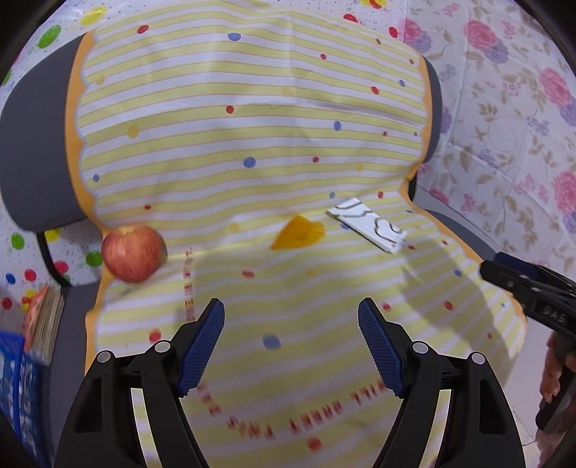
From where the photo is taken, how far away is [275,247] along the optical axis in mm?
294

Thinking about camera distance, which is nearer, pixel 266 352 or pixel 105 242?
pixel 266 352

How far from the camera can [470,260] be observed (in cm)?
28.6

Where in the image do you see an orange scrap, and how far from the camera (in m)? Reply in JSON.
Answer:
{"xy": [299, 234], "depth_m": 0.307}

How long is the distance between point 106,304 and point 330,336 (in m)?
0.25

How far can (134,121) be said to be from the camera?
0.17m

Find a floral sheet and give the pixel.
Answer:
[504, 126]

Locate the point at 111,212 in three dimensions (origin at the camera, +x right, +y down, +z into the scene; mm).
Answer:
(-226, -41, 212)

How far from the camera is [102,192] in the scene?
19.0 centimetres

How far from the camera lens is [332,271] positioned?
0.25 meters

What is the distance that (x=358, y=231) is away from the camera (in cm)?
32.3

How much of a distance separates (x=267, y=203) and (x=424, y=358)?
27.6 centimetres

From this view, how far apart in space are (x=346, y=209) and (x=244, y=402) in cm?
31.5

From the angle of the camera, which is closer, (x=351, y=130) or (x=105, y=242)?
(x=105, y=242)

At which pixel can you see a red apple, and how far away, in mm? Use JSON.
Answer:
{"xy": [132, 253], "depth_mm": 200}

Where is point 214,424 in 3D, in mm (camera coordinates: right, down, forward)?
(-57, 135, 119)

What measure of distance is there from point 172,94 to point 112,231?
176 millimetres

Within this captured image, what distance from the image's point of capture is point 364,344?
17.7 centimetres

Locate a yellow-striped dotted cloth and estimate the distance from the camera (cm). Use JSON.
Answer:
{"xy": [252, 144], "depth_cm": 23.8}

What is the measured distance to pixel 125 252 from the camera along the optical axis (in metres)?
0.20

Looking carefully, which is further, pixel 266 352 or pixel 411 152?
pixel 411 152
